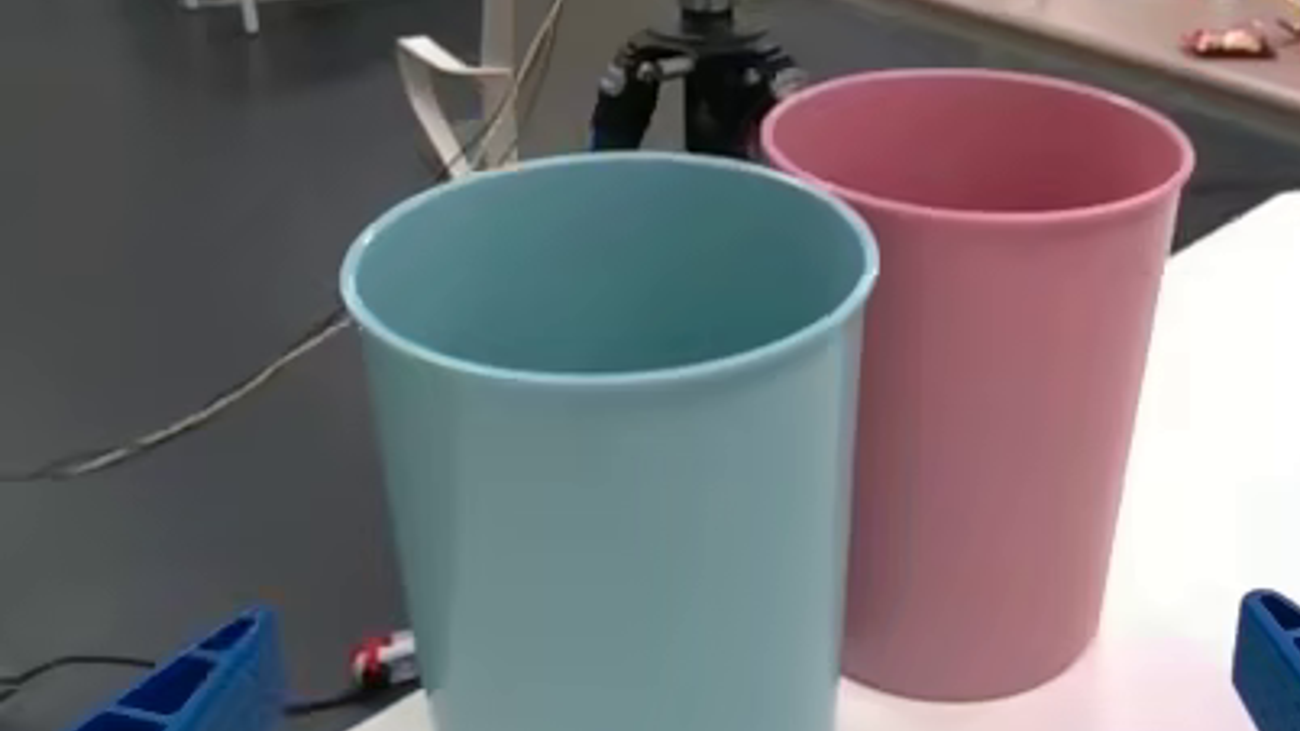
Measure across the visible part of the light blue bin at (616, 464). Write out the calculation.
Physical size ~ 13.9 cm
Edges: (399, 541), (845, 541)
Apparent size = 845 - 399 = 446 px
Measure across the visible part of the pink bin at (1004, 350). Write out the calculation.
Physical size ~ 26.0 cm
Edges: (966, 73), (1059, 671)
Apparent size = sqrt((1059 - 966)**2 + (671 - 73)**2) = 605 px
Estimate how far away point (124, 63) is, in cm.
440.2
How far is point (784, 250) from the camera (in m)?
0.453
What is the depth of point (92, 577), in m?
1.950
